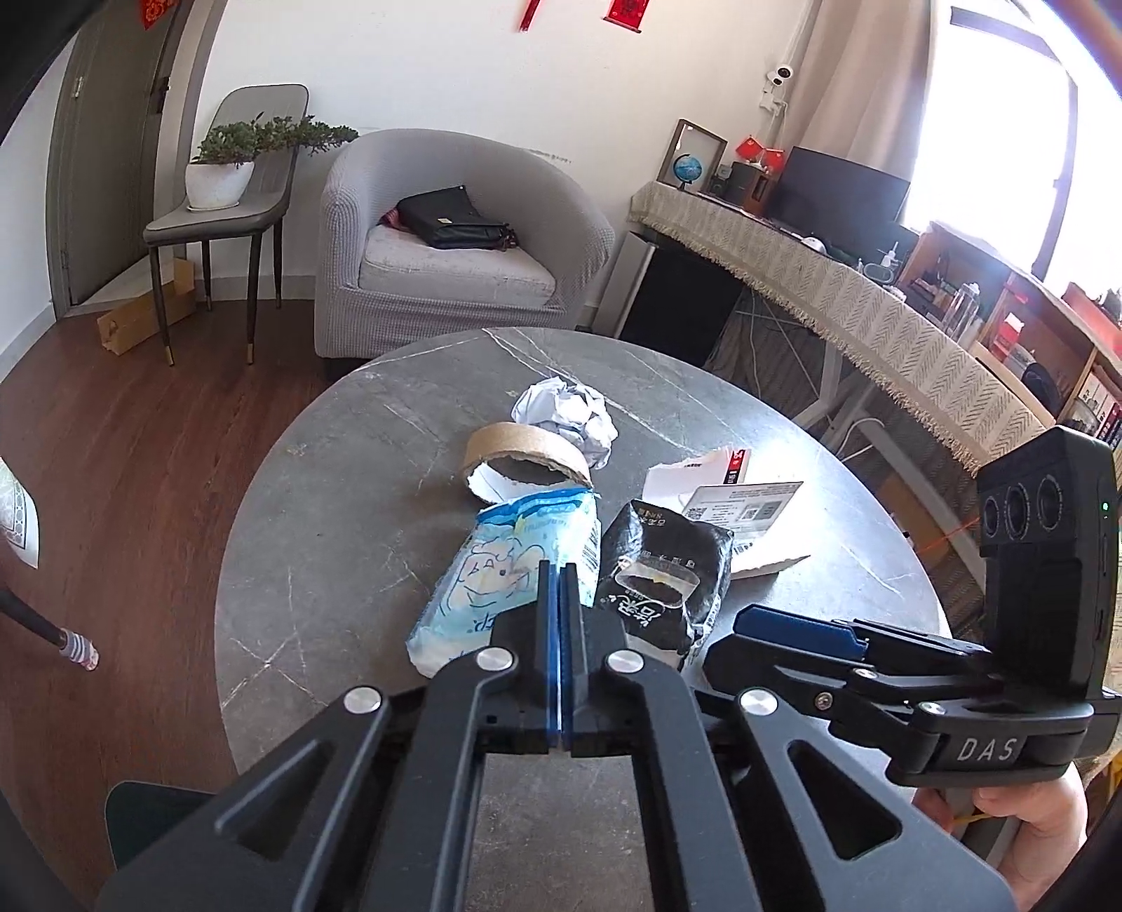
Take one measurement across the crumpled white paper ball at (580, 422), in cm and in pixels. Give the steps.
True size ≈ 5.3 cm
Opposite edges: (527, 389), (613, 442)
Apparent size = √((613 − 527)² + (442 − 389)²) = 101 px
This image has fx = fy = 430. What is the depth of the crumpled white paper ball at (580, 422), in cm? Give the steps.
Depth = focal length × true size ÷ apparent size = 430 × 5.3 ÷ 101 = 22.6 cm
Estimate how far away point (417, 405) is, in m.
0.235
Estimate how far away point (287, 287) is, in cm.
126.2
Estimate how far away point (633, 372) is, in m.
0.351
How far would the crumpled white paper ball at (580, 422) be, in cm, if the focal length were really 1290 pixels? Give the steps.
Depth = focal length × true size ÷ apparent size = 1290 × 5.3 ÷ 101 = 67.7 cm
